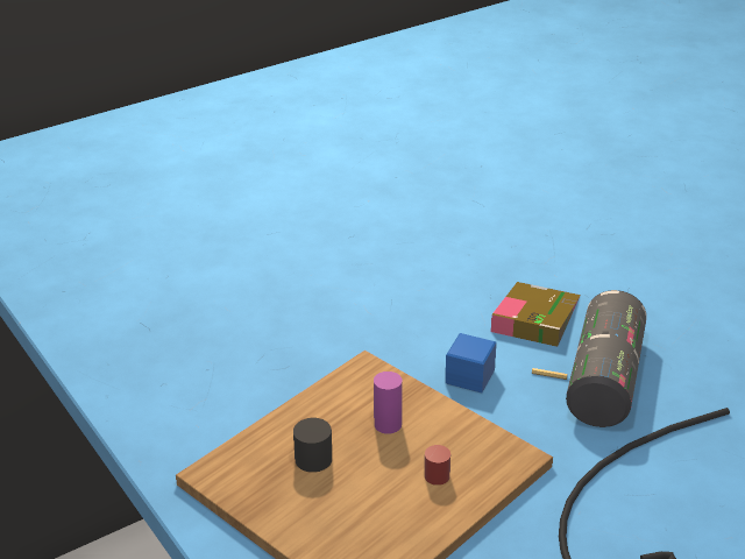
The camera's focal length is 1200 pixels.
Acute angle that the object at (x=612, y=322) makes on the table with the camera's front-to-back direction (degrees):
17
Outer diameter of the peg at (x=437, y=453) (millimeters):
20
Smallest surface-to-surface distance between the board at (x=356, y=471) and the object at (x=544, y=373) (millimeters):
83
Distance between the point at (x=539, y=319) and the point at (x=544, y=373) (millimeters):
62
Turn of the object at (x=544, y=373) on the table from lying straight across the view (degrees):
17
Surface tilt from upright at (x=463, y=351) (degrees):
89
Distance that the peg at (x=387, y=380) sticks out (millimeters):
47
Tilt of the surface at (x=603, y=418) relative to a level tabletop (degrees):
90
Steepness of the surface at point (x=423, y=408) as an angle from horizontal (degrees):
0
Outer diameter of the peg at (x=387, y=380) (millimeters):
23
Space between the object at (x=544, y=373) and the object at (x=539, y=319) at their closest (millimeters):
41
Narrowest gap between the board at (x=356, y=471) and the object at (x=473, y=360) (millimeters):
21
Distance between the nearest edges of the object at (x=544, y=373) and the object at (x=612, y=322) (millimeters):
12
